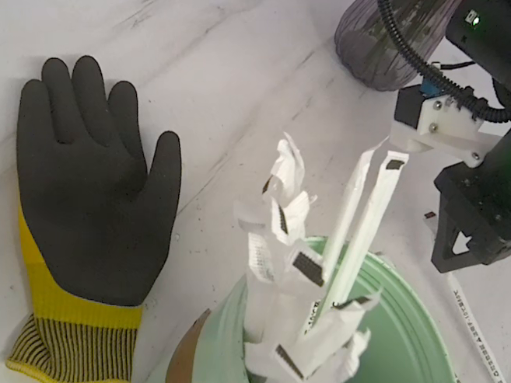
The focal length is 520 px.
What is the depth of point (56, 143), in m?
0.37
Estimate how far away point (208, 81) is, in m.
0.49
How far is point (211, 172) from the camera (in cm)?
44.0
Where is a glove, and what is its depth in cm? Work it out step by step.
Pixel: (99, 207)
Endpoints: (20, 222), (172, 228)
Apparent size = sqrt((172 - 20)^2 + (228 - 222)^2) = 152 px
Physical size ≈ 9.9 cm
Depth = focal length * physical size / apparent size = 520 * 9.9 / 152 = 33.9 cm
